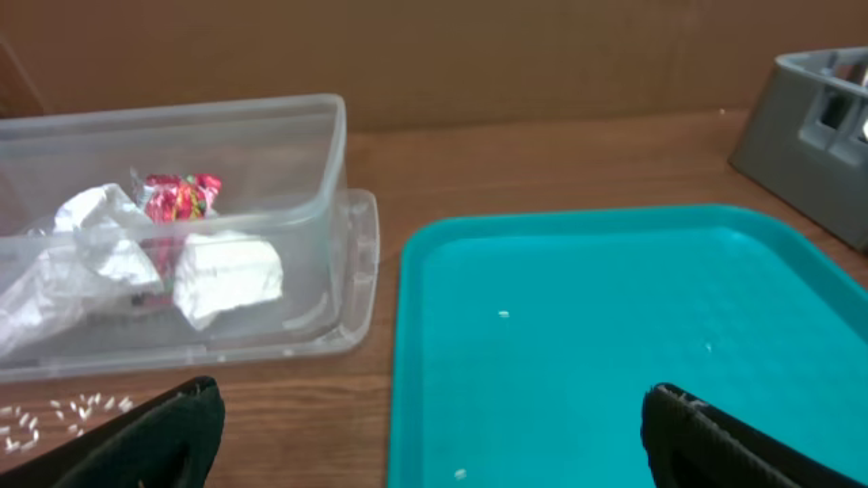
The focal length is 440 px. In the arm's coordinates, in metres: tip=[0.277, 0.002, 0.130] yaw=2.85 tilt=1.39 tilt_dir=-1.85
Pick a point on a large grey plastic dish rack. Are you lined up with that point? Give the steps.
Large grey plastic dish rack: at (800, 153)
Where the gripper would land if lowered vertically: below the picture
Error right in the picture ~ 0.310 m
Error up in the picture ~ 0.296 m
Picture right, in the arm's axes = (cos(yaw), sin(yaw)) = (cos(2.85), sin(2.85)) = (-0.958, 0.287)
Picture up, in the arm's axes = (-sin(yaw), cos(yaw)) = (-0.287, -0.958)
Move = error right * picture right + error up * picture up = 0.310 * (-0.958, 0.287) + 0.296 * (-0.287, -0.958) = (-0.382, -0.195) m
New position = tip + move = (0.277, 0.002) + (-0.382, -0.195) = (-0.105, -0.193) m
Distance to move = sqrt((-0.382)**2 + (-0.195)**2) = 0.429 m
Lined up (within 0.02 m)? 0.429 >= 0.02, so no
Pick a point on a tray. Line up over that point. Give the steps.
Tray: at (574, 307)
Where the gripper would land if lowered vertically: below the picture
Error right in the picture ~ 0.088 m
Error up in the picture ~ 0.161 m
Picture right, in the arm's axes = (cos(yaw), sin(yaw)) = (cos(2.85), sin(2.85)) = (-0.958, 0.287)
Picture up, in the arm's axes = (-sin(yaw), cos(yaw)) = (-0.287, -0.958)
Move = error right * picture right + error up * picture up = 0.088 * (-0.958, 0.287) + 0.161 * (-0.287, -0.958) = (-0.131, -0.129) m
New position = tip + move = (0.277, 0.002) + (-0.131, -0.129) = (0.146, -0.127) m
Distance to move = sqrt((-0.131)**2 + (-0.129)**2) = 0.184 m
Lined up before moving (within 0.02 m)? 0.184 >= 0.02, so no
